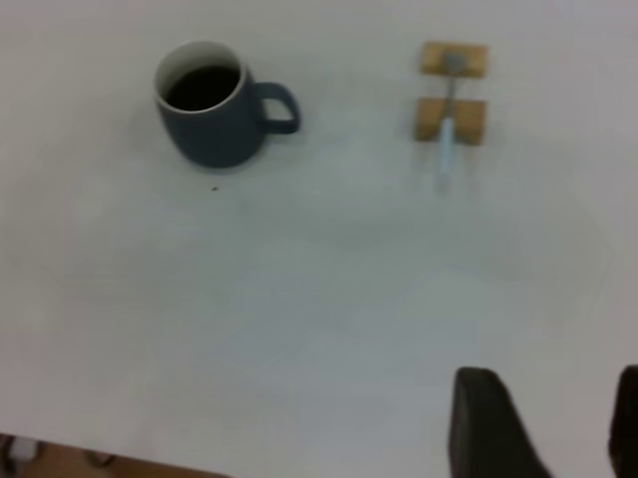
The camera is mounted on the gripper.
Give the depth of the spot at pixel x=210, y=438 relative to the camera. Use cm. From the lens, the spot at pixel x=210, y=438 is about 48.0 cm away.
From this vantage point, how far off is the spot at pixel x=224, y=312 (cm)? The spot at pixel x=224, y=312 appears at a camera distance of 52.1 cm.
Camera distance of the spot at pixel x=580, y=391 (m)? The distance between the lens and the spot at pixel x=580, y=391 is 0.471 m.
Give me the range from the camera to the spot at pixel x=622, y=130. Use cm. The spot at pixel x=622, y=130 appears at a camera distance of 56.4 cm.
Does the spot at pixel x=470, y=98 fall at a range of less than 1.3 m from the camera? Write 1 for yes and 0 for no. 1
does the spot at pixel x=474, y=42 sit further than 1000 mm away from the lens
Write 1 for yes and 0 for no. 0
